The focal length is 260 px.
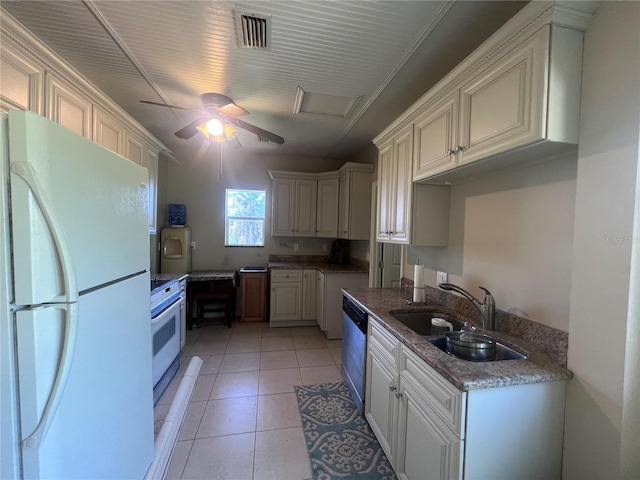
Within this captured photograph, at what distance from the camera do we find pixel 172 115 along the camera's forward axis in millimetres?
3008

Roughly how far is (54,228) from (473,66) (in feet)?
6.40

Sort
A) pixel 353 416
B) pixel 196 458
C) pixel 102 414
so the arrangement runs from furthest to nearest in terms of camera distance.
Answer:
pixel 353 416
pixel 196 458
pixel 102 414

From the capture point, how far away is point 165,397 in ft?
7.64

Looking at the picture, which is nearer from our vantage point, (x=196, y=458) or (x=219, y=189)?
(x=196, y=458)

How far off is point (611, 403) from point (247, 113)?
276cm

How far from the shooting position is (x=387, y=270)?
3.50 m

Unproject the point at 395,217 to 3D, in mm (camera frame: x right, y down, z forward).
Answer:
(674, -201, 2332)

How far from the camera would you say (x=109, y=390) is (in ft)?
3.63

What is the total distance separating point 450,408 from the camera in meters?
1.09

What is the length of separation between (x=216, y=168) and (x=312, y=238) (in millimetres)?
2044

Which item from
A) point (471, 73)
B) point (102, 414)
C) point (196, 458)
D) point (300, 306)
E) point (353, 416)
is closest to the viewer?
point (102, 414)

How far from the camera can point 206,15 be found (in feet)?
5.01

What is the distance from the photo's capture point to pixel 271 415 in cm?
211

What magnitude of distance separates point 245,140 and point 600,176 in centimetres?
379

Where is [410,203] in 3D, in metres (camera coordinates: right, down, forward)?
(0.73, -0.29, 2.10)

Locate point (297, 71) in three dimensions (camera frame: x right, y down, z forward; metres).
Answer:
(-0.18, -1.34, 2.08)

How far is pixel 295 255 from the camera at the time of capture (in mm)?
4750

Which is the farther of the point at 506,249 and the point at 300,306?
the point at 300,306

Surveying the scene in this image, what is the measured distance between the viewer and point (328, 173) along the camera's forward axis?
4.27 m

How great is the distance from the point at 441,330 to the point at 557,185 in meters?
1.06

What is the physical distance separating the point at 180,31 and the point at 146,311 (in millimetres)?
1747

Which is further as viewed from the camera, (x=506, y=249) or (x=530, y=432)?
(x=506, y=249)
